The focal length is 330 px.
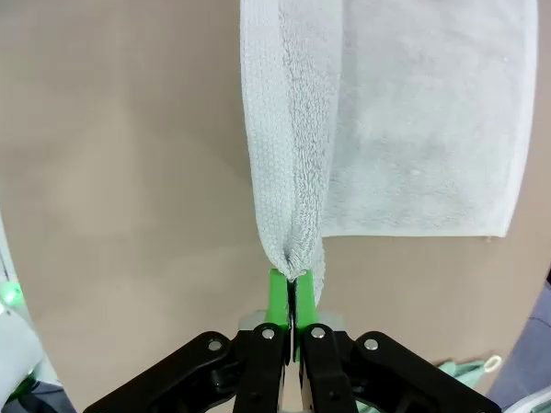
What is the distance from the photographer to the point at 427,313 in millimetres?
301

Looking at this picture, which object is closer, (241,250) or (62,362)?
(241,250)

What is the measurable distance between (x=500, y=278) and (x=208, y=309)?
0.999 feet

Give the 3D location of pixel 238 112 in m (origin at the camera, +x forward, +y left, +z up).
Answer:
(0.225, 0.026, 0.065)

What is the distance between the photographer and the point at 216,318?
28.3 centimetres

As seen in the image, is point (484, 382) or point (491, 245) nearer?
point (491, 245)

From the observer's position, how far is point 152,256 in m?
0.26

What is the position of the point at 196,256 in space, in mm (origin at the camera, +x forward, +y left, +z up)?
(260, 64, -40)

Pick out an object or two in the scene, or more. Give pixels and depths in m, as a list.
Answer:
- towel (296, 166): 0.134 m

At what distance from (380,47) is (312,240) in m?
0.16

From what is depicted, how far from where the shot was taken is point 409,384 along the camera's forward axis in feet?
0.26

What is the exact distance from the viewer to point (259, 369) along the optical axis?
8.6 cm

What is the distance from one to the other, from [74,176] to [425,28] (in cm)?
29.5

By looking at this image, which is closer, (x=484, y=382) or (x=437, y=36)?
(x=437, y=36)

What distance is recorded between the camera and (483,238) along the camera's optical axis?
27.6 cm

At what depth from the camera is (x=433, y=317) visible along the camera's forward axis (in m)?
0.30

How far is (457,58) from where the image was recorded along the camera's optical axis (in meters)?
0.22

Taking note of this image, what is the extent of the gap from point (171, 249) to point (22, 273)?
0.17m
